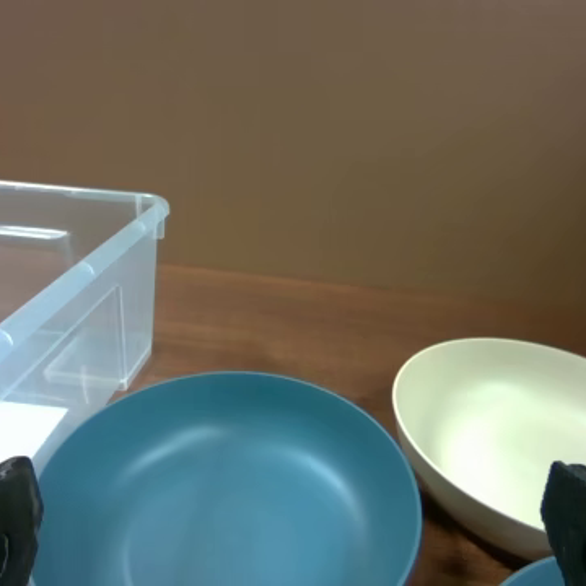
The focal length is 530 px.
Would you say the blue bowl @ (233, 481) is less than 10 cm from the gripper's fingertips?
Nope
